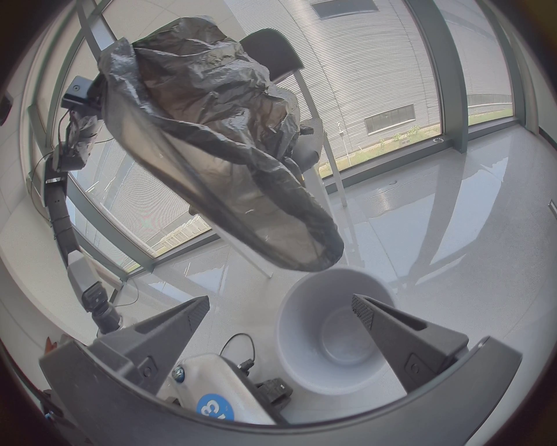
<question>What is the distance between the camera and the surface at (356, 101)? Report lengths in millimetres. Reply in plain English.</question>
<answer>The distance from the camera to the surface at (356, 101) is 551 mm.</answer>
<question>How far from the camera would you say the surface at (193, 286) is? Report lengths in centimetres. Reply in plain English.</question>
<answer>The surface at (193, 286) has a depth from the camera of 87.1 cm.</answer>
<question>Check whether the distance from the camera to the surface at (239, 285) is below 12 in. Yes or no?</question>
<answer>no</answer>
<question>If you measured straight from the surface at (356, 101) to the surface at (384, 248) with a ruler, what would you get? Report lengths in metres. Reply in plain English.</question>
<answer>Straight-line distance, the surface at (356, 101) to the surface at (384, 248): 0.688 m.</answer>
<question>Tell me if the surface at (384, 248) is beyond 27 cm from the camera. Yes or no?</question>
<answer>yes</answer>
